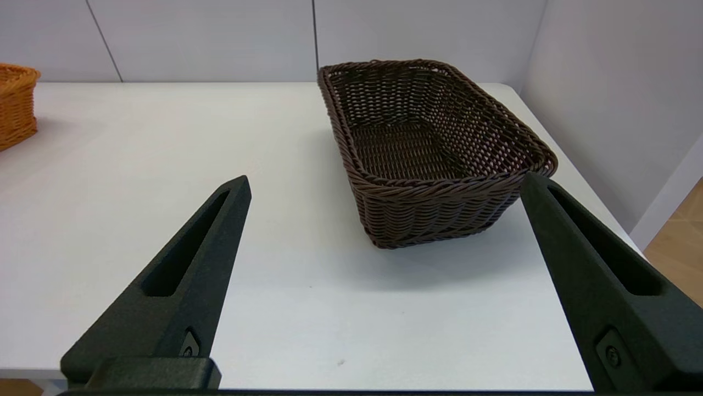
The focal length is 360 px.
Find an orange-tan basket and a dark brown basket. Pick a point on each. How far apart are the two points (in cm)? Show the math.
Orange-tan basket: pixel (17, 105), depth ≈ 50.6 cm
Dark brown basket: pixel (428, 149), depth ≈ 47.8 cm
Difference in the image plane ≈ 58.6 cm
Depth difference = 50.6 - 47.8 = 2.8 cm
Distance = √(difference in the image plane² + depth difference²) = √(58.6² + 2.8²) = 58.7 cm
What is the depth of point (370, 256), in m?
0.339
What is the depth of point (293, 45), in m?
0.636
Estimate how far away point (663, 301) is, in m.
0.072
